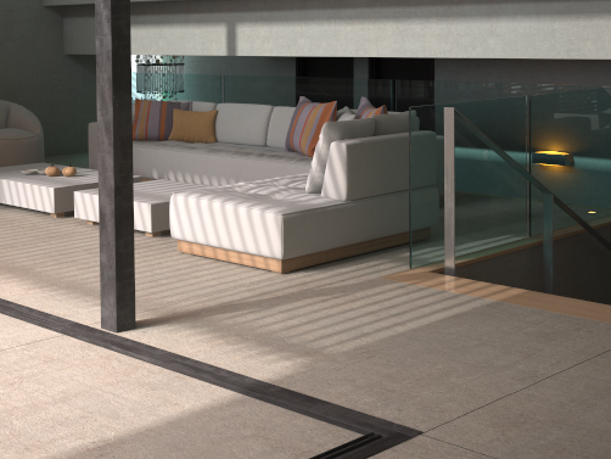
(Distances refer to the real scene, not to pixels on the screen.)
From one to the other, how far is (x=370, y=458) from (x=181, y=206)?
11.1 feet

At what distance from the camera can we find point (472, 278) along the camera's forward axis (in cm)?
701

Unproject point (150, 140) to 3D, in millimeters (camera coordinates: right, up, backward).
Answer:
(-1491, 846, -10288)

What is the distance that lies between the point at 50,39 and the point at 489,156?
6.74 metres

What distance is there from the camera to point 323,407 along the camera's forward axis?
4291 millimetres

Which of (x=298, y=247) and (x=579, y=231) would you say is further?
(x=579, y=231)

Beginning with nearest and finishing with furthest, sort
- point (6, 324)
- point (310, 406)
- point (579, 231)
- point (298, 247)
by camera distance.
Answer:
point (310, 406)
point (6, 324)
point (298, 247)
point (579, 231)

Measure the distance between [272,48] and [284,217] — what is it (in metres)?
4.16

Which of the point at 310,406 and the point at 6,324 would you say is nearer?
the point at 310,406

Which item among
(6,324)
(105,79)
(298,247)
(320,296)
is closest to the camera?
(105,79)

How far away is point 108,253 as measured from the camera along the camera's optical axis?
5202 mm

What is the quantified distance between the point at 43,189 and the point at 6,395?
413cm

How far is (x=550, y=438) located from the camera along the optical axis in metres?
4.04

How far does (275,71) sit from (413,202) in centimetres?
615

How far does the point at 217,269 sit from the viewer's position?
662 centimetres

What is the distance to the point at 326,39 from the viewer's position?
9.75 metres

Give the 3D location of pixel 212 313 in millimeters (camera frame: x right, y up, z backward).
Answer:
(-481, -428, -5619)

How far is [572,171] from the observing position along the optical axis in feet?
26.5

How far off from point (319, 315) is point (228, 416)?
57.1 inches

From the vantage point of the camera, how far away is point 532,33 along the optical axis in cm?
842

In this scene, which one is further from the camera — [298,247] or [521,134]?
[521,134]

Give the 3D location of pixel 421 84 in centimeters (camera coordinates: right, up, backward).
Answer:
(104, 130, -976)

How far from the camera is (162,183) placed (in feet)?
27.9
